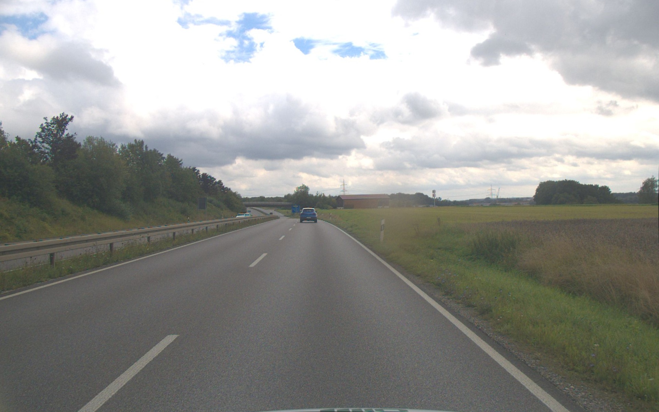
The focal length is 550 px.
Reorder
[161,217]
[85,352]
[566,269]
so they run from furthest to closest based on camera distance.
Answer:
[161,217] > [566,269] > [85,352]

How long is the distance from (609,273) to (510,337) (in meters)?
5.50

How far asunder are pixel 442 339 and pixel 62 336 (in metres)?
4.50

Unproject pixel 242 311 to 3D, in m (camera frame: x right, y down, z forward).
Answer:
(-1.36, 1.52, 8.14)

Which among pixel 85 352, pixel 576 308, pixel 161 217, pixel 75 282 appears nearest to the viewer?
pixel 85 352

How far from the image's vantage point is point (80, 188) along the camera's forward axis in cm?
5417

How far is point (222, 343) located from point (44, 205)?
4713 centimetres

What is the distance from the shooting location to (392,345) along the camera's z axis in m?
6.13

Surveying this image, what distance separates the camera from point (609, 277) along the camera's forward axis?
36.0 feet

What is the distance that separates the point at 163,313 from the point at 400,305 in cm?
355

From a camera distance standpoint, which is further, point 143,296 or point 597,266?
point 597,266

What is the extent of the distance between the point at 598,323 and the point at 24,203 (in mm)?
46451

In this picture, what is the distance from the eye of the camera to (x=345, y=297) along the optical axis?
372 inches

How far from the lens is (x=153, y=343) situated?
20.6ft

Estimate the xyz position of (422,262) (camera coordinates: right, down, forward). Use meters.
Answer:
(2.29, 1.49, 14.58)

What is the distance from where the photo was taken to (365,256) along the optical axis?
1756 centimetres

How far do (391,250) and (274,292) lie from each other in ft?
29.0

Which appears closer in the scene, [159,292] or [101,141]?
[159,292]

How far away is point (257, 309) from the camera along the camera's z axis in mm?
8312

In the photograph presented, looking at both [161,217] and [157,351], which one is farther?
[161,217]

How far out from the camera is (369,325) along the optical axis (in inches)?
286

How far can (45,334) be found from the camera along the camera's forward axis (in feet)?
22.1

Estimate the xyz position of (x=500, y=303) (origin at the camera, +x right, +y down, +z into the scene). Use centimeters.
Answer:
(249, 143, 830)
